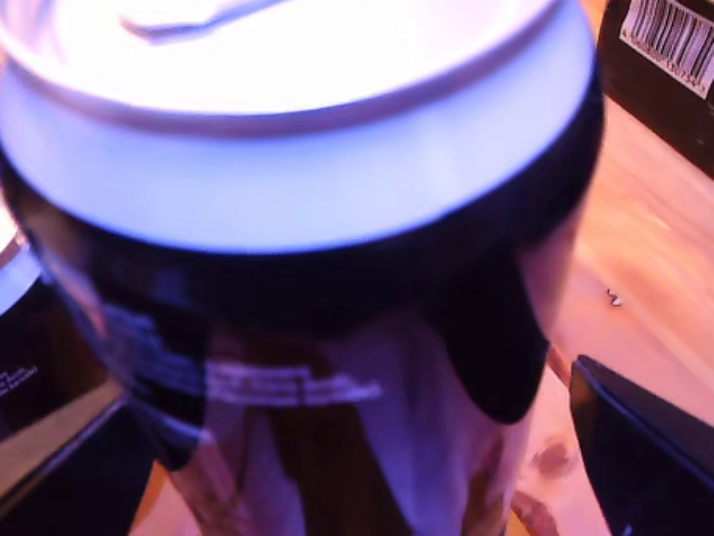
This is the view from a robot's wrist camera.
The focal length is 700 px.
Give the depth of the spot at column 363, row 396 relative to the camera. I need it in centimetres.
6.8 centimetres
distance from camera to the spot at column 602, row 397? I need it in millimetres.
117 millimetres
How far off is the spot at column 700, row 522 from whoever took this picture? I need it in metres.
0.093 metres
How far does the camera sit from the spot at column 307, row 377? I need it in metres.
0.064 metres
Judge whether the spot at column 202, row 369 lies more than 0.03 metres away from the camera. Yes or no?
yes
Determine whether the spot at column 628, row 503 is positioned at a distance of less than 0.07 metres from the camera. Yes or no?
no
